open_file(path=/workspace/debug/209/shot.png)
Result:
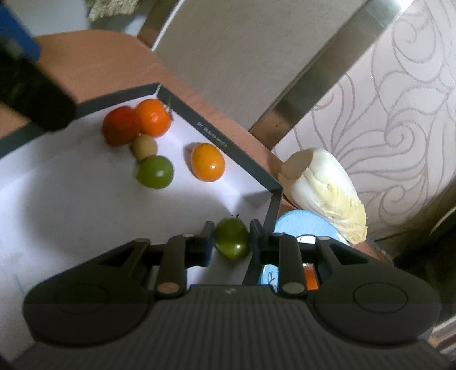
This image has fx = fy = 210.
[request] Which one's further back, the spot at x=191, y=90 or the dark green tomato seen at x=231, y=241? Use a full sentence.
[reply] For the spot at x=191, y=90 versus the dark green tomato seen at x=231, y=241, the deeper object is the spot at x=191, y=90.
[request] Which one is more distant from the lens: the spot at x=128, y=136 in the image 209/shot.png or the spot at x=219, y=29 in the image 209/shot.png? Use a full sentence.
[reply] In terms of distance to the camera, between the spot at x=128, y=136 in the image 209/shot.png and the spot at x=219, y=29 in the image 209/shot.png the larger belongs to the spot at x=219, y=29 in the image 209/shot.png.
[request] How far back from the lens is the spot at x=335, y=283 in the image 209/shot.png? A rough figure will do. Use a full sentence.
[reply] In camera coordinates, the spot at x=335, y=283 in the image 209/shot.png has a depth of 6 centimetres.
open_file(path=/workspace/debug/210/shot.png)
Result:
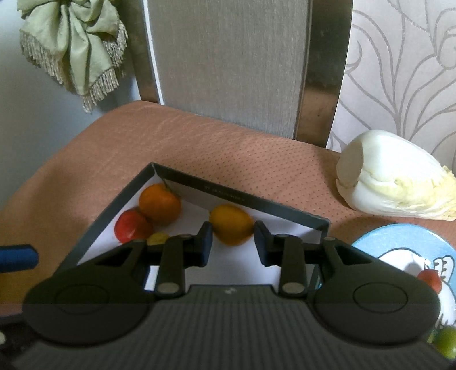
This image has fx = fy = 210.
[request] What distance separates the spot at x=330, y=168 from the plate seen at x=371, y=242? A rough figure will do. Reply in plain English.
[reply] Straight-line distance, the spot at x=330, y=168 to the plate seen at x=371, y=242: 12 centimetres.
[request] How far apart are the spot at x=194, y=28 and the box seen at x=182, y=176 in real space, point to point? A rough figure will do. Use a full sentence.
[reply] Measured in 3D, the distance from the spot at x=194, y=28 to the box seen at x=182, y=176 is 25 centimetres.
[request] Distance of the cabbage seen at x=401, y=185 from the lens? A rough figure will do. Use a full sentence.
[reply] The cabbage seen at x=401, y=185 is at a depth of 14 centimetres.
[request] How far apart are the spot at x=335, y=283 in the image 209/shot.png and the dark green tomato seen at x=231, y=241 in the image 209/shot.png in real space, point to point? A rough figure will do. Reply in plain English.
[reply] Straight-line distance, the spot at x=335, y=283 in the image 209/shot.png to the dark green tomato seen at x=231, y=241 in the image 209/shot.png: 8 centimetres.
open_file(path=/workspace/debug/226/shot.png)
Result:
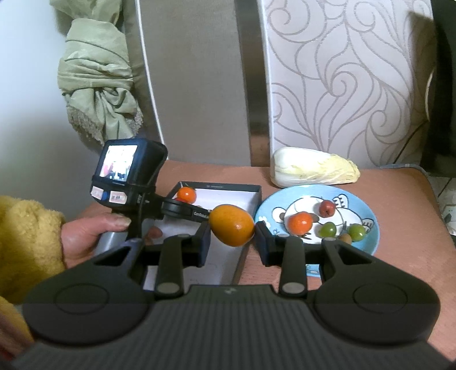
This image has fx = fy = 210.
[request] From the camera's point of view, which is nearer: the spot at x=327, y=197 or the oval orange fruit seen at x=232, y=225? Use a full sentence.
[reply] Comparing the spot at x=327, y=197 and the oval orange fruit seen at x=232, y=225, the smaller distance from the camera belongs to the oval orange fruit seen at x=232, y=225.
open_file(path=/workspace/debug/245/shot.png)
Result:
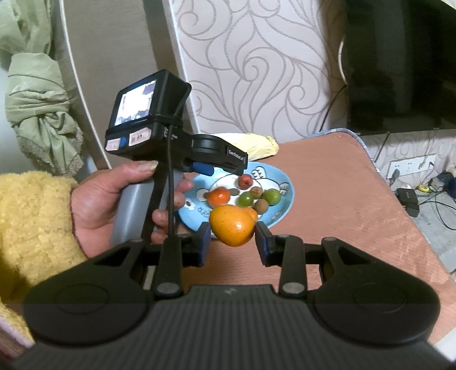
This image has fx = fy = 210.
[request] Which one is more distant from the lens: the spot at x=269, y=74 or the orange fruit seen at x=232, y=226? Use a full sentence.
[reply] Measured from the camera, the farther of the spot at x=269, y=74 and the orange fruit seen at x=232, y=226 is the spot at x=269, y=74.
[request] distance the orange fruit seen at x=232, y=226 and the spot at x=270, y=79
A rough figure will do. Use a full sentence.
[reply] Between the orange fruit seen at x=232, y=226 and the spot at x=270, y=79, the distance is 53 centimetres.
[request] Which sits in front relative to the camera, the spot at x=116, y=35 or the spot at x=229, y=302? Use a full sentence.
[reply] Of the spot at x=116, y=35 and the spot at x=229, y=302, the camera is closer to the spot at x=229, y=302.
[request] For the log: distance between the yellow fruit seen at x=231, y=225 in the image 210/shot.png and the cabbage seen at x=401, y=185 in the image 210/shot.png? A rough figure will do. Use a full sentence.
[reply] Taking depth into account, the yellow fruit seen at x=231, y=225 in the image 210/shot.png and the cabbage seen at x=401, y=185 in the image 210/shot.png are 15 centimetres apart.
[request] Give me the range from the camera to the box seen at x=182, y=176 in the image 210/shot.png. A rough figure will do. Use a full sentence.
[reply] The distance between the lens and the box seen at x=182, y=176 in the image 210/shot.png is 18 centimetres.
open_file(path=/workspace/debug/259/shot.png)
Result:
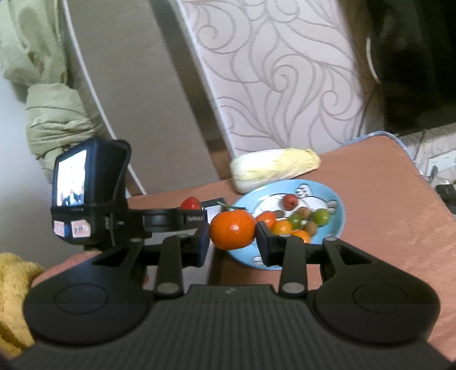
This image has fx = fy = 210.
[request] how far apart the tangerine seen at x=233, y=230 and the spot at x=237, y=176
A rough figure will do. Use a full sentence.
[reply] Going straight from the tangerine seen at x=233, y=230 to the spot at x=237, y=176 covers 30 centimetres.
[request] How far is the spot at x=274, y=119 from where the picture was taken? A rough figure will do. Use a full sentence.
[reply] Along the camera's viewing axis, the spot at x=274, y=119 is 56 centimetres out.
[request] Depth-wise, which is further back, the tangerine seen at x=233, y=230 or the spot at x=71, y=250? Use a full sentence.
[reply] Out of the tangerine seen at x=233, y=230 and the spot at x=71, y=250, the one further from the camera is the spot at x=71, y=250.
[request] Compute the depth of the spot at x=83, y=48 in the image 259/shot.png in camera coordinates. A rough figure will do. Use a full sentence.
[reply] Seen from the camera, the spot at x=83, y=48 in the image 259/shot.png lies at a depth of 42 centimetres.
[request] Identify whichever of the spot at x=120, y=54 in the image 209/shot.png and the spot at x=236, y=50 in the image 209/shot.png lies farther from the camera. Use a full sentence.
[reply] Looking at the spot at x=120, y=54 in the image 209/shot.png and the spot at x=236, y=50 in the image 209/shot.png, the one further back is the spot at x=236, y=50 in the image 209/shot.png.
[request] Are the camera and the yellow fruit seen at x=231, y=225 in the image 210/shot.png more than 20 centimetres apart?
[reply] no
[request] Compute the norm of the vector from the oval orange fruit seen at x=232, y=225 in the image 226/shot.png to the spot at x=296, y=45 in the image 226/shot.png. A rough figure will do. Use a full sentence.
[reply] From the oval orange fruit seen at x=232, y=225 in the image 226/shot.png to the spot at x=296, y=45 in the image 226/shot.png it is 49 centimetres.
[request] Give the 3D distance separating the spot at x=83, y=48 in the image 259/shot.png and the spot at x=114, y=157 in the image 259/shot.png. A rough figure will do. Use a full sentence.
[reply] The segment joining the spot at x=83, y=48 in the image 259/shot.png and the spot at x=114, y=157 in the image 259/shot.png has a length of 59 centimetres.
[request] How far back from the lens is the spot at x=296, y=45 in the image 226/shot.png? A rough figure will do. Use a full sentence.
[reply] The distance from the camera to the spot at x=296, y=45 in the image 226/shot.png comes out to 42 centimetres.
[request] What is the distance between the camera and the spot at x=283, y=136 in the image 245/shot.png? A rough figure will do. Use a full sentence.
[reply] The spot at x=283, y=136 in the image 245/shot.png is at a depth of 64 centimetres.
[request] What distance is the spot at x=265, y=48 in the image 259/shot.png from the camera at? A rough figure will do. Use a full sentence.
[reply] The spot at x=265, y=48 in the image 259/shot.png appears at a camera distance of 45 centimetres.
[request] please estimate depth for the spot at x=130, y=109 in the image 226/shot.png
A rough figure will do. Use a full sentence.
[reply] The spot at x=130, y=109 in the image 226/shot.png sits 53 centimetres from the camera.
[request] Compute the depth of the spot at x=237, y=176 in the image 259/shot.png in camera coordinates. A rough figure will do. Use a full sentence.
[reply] The camera is separated from the spot at x=237, y=176 in the image 259/shot.png by 43 centimetres.
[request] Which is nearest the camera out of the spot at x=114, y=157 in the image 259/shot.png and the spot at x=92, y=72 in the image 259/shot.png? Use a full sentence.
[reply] Comparing the spot at x=114, y=157 in the image 259/shot.png with the spot at x=92, y=72 in the image 259/shot.png, the nearer to the camera is the spot at x=114, y=157 in the image 259/shot.png.
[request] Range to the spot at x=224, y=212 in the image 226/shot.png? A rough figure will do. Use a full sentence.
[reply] The spot at x=224, y=212 in the image 226/shot.png appears at a camera distance of 14 centimetres.
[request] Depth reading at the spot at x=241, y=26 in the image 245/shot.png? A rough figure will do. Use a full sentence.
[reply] The spot at x=241, y=26 in the image 245/shot.png appears at a camera distance of 45 centimetres.
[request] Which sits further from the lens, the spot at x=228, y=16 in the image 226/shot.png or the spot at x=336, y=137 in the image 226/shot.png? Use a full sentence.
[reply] Measured from the camera, the farther of the spot at x=336, y=137 in the image 226/shot.png and the spot at x=228, y=16 in the image 226/shot.png is the spot at x=336, y=137 in the image 226/shot.png.
